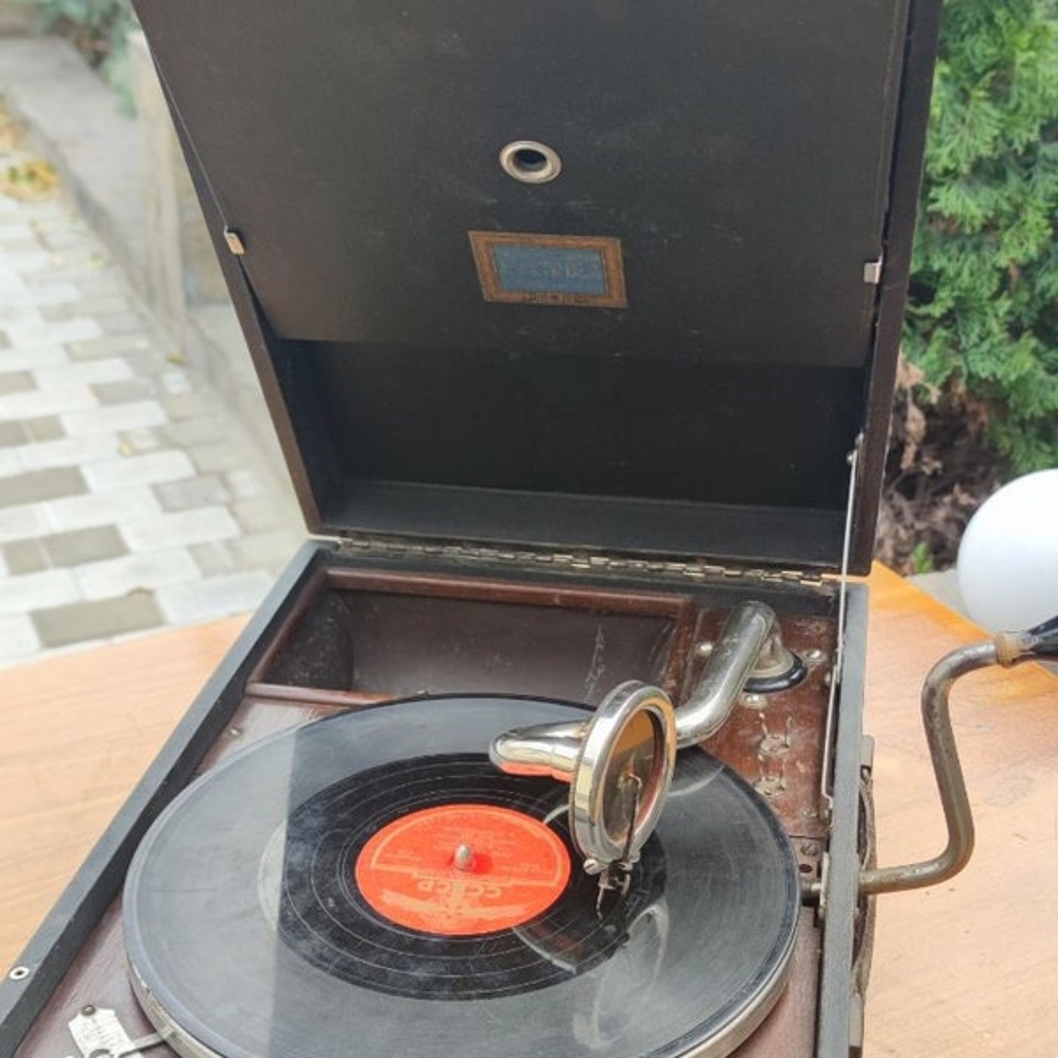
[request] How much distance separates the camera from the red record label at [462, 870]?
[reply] 872 millimetres
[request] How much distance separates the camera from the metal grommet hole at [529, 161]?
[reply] 918 millimetres
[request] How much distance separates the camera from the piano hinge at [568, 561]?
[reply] 1096 millimetres
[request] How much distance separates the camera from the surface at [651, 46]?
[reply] 852 millimetres
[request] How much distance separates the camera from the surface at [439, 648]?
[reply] 1128 millimetres
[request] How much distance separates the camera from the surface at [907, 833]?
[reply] 1049 millimetres
